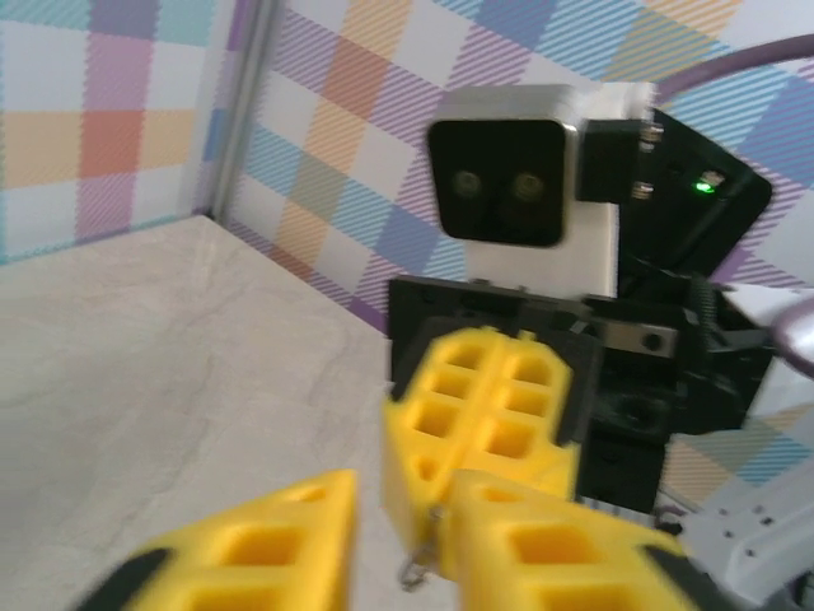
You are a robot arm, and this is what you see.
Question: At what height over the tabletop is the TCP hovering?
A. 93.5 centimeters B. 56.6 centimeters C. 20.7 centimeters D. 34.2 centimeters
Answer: D. 34.2 centimeters

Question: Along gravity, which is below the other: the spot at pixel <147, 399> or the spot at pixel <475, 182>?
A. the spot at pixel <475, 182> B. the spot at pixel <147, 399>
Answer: B. the spot at pixel <147, 399>

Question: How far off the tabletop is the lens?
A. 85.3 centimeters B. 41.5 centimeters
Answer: B. 41.5 centimeters

